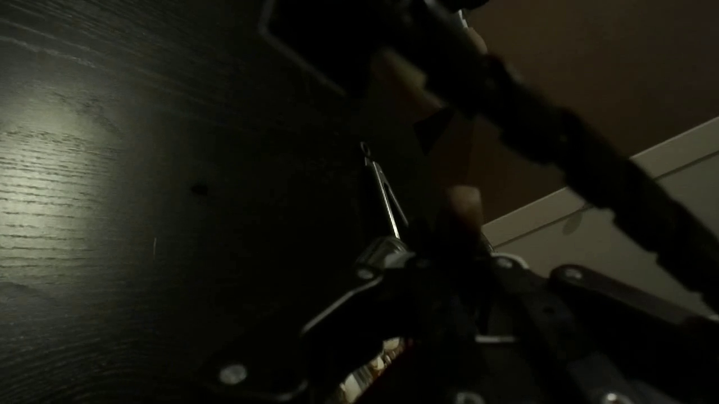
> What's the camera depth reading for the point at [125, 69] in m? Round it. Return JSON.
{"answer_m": 0.3}
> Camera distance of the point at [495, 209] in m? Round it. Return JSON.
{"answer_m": 2.1}
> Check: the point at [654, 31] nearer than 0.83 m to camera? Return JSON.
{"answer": false}
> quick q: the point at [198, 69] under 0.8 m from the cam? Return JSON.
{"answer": true}
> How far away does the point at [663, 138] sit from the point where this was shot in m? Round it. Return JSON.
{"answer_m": 1.7}
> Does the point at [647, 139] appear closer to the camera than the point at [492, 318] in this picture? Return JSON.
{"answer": false}
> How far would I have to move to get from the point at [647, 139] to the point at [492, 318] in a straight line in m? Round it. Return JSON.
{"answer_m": 2.0}
